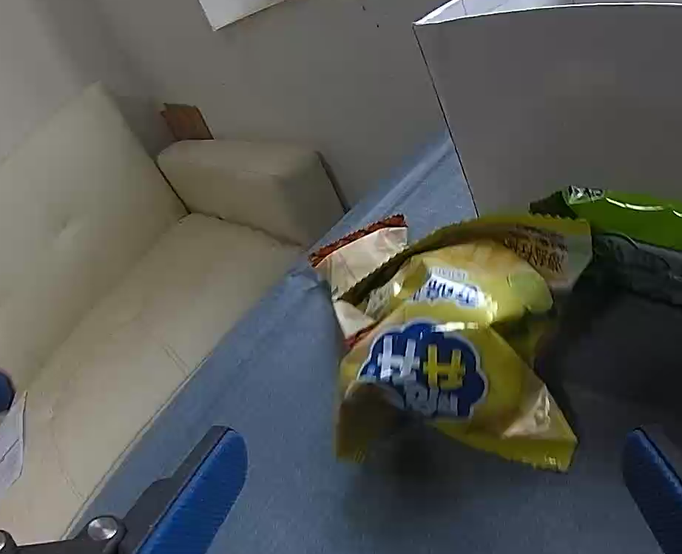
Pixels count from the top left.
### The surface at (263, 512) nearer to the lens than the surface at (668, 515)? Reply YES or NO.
NO

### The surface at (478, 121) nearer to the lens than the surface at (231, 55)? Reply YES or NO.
YES

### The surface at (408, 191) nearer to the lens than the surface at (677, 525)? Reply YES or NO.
NO

